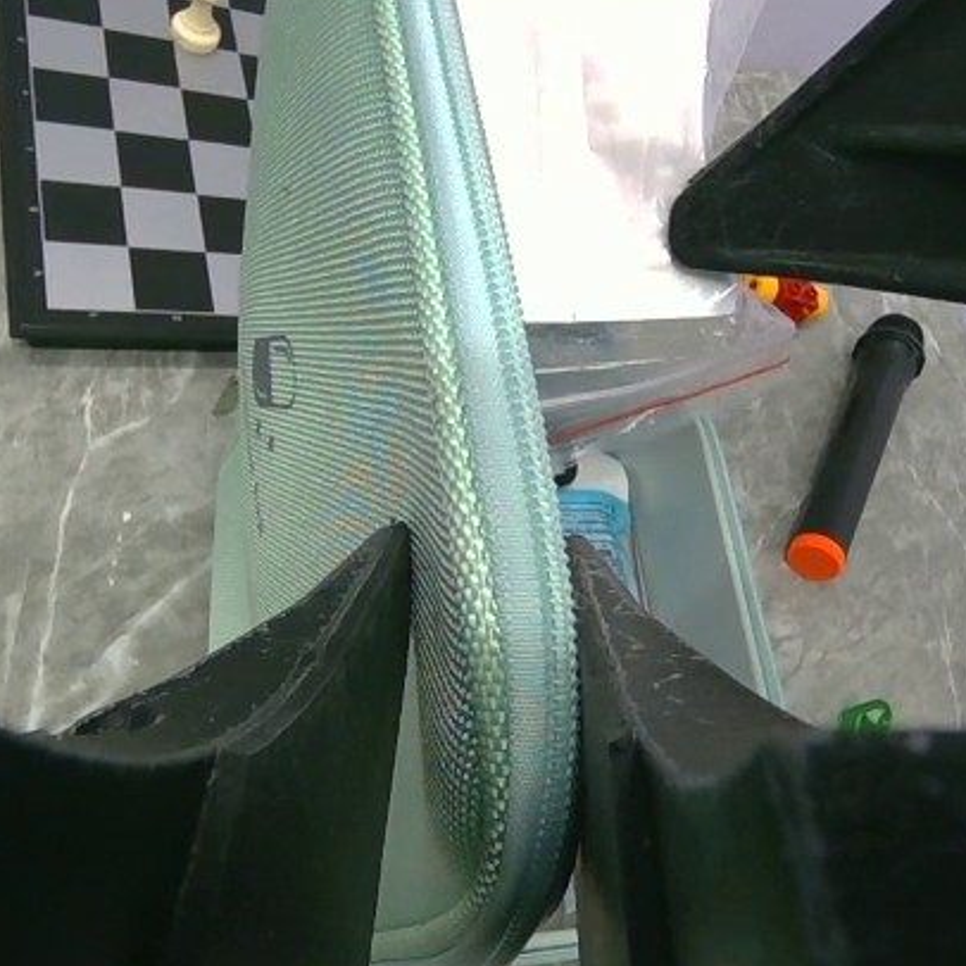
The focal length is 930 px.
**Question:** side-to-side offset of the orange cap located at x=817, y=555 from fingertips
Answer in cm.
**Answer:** Right: 17.9 centimeters

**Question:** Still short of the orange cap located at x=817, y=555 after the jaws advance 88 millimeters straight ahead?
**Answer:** Yes

